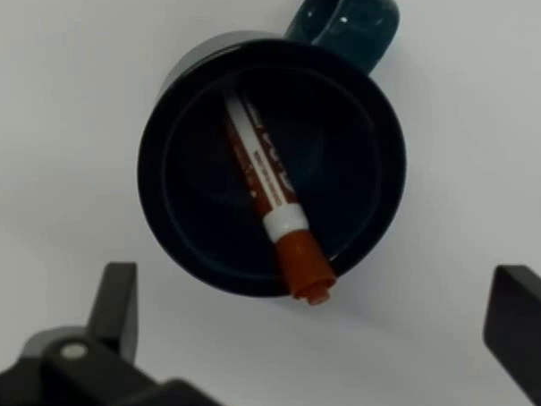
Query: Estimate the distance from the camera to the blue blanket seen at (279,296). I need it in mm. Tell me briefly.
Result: This photo doesn't show any blue blanket.
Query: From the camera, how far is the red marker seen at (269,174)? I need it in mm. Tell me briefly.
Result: That's 272 mm.
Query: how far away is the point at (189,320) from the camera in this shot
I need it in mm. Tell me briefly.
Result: It's 369 mm away.
